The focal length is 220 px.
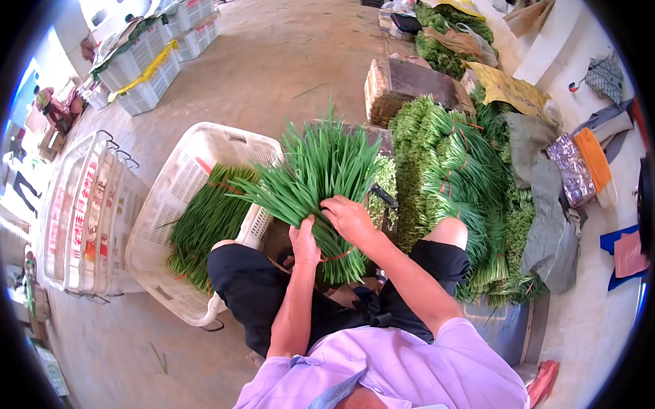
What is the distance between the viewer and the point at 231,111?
1.196 m

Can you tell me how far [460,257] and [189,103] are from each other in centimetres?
183.5

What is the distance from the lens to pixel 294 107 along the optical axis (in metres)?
1.195

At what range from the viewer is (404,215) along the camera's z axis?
91.2 cm

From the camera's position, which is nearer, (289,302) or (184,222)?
(289,302)

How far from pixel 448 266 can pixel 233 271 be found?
1.715 ft

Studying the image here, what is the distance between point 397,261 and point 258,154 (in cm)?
64.0

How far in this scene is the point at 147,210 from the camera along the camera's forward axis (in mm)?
613

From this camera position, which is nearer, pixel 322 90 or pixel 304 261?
pixel 304 261

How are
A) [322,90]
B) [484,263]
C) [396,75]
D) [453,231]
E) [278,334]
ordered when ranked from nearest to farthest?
[278,334]
[453,231]
[484,263]
[396,75]
[322,90]

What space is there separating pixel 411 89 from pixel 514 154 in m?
0.626

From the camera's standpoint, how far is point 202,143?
81.2 cm

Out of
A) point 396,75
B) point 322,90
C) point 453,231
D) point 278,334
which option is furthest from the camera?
point 322,90

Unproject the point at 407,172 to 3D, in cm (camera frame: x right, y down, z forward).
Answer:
(37.7, -15.0, 96.7)

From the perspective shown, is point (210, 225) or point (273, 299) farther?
point (210, 225)

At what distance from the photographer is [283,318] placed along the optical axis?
0.430 metres

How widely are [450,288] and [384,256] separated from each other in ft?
0.834

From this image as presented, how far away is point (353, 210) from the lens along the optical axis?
0.450m

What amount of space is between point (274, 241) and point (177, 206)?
0.477m

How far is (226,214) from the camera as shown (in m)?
0.842

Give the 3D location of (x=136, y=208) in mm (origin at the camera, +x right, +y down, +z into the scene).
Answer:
(-975, 16, 776)

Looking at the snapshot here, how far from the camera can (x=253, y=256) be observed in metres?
0.490

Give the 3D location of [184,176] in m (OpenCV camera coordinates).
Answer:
(-0.627, -0.123, 0.789)
